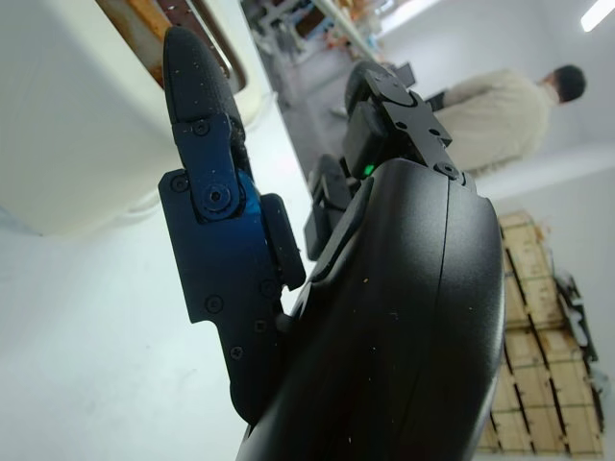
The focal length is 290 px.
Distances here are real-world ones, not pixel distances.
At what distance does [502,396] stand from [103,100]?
319.9 centimetres

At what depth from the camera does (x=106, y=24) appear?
4.84 inches

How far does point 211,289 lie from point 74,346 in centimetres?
20.2

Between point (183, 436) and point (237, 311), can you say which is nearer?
point (237, 311)

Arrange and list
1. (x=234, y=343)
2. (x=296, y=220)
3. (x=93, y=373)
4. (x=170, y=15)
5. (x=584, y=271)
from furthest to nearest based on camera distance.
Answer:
(x=584, y=271) → (x=296, y=220) → (x=93, y=373) → (x=170, y=15) → (x=234, y=343)

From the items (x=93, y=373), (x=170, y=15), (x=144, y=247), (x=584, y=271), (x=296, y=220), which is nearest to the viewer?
(x=170, y=15)

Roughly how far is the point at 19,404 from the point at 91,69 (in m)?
0.198

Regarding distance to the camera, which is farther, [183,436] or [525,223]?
[525,223]

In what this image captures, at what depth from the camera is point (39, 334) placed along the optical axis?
187mm

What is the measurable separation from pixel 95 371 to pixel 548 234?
318.5cm

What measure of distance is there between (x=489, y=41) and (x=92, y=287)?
3871mm

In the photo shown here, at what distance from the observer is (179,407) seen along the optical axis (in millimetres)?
251

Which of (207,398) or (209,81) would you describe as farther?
(207,398)

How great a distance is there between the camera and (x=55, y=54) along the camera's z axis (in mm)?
120

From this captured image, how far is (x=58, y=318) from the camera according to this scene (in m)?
0.199

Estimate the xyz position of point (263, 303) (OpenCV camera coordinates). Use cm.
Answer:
(-0.8, 1.9, 7.1)

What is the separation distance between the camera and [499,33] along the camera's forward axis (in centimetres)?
282.1

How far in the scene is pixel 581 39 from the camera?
255.0cm

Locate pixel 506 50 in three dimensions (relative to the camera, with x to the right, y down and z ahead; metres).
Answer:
(2.082, -1.740, 2.820)

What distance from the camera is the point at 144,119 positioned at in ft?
0.442

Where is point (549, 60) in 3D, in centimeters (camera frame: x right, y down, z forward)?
(241.4, -158.6, 269.1)

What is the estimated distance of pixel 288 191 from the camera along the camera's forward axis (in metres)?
0.507

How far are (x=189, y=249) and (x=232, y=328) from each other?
0.87 inches
